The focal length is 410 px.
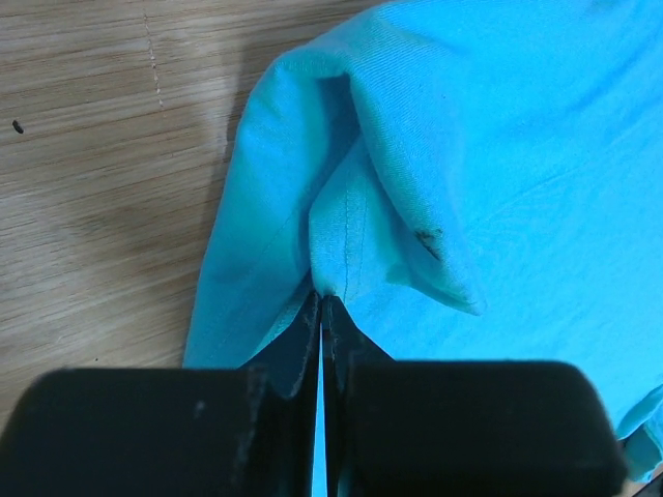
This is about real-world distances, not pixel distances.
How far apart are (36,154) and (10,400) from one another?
0.075 m

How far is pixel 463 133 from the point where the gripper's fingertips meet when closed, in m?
0.081

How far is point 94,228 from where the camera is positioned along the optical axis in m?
0.113

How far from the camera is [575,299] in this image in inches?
9.54

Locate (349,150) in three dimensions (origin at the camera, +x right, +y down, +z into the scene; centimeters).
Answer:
(0.6, -3.3, 13.3)

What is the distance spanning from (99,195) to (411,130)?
0.090m

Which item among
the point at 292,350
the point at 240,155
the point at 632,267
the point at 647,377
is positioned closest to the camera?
the point at 292,350

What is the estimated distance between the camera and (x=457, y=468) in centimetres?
2.9

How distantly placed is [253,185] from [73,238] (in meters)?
0.052

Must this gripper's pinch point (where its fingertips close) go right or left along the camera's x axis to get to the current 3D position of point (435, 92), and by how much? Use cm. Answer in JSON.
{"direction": "right", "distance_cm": 3.6}

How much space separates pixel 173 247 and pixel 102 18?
0.062m

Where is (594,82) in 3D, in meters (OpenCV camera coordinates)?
(0.115, -0.074, 0.177)

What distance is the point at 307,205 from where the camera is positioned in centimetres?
13.6

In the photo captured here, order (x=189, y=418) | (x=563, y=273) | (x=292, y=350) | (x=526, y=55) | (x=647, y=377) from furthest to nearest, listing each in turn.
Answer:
(x=647, y=377) > (x=563, y=273) > (x=526, y=55) > (x=292, y=350) > (x=189, y=418)

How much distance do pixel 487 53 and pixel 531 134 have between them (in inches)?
1.77

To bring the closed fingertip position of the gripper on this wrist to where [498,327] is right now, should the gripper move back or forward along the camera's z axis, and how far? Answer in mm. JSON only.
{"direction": "forward", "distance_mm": 69}

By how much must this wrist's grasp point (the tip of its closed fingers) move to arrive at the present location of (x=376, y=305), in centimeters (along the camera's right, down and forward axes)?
(2.2, 0.5, 2.1)

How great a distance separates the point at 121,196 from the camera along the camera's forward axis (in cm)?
11.3

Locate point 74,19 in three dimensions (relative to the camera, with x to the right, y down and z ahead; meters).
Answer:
(-0.060, -0.054, 0.094)

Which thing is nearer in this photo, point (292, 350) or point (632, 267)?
point (292, 350)

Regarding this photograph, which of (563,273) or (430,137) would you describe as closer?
(430,137)

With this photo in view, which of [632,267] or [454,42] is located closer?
[454,42]

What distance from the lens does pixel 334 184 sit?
135 millimetres

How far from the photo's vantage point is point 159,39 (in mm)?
102

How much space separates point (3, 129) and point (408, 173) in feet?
0.338

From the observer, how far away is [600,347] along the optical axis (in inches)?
11.14

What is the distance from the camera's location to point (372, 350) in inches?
3.64
